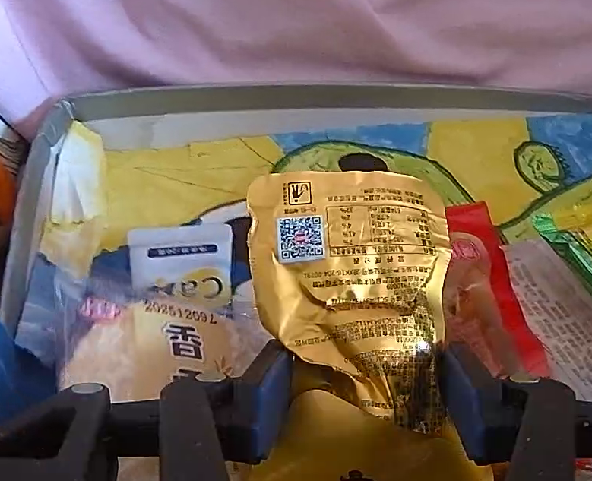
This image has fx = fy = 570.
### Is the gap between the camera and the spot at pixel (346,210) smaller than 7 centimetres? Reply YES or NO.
NO

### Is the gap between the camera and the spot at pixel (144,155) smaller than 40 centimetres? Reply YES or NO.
YES

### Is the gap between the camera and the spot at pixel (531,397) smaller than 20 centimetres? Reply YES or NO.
YES

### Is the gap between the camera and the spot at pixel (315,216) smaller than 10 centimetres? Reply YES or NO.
NO

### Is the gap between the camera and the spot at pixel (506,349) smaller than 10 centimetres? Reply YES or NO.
NO

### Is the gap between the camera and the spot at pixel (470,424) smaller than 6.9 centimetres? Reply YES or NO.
NO

